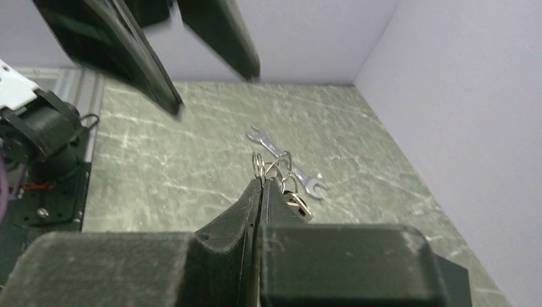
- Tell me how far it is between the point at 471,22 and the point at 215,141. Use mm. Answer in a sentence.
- A straight line from the point at 471,22 to the point at 215,141 would be 586 mm long.
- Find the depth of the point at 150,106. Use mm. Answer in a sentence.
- The point at 150,106 appears at a camera distance of 619 mm.
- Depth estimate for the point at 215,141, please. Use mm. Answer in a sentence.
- Judging by eye, the point at 215,141 is 597 mm from the camera.
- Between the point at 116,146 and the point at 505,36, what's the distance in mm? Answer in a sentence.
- distance from the point at 116,146 to the point at 505,36 is roughly 760 mm
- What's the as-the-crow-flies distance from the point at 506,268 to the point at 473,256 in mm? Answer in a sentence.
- As the crow flies, the point at 506,268 to the point at 473,256 is 54 mm.
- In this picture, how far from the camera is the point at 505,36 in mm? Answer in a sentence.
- The distance between the lens and the point at 505,36 is 507 mm.
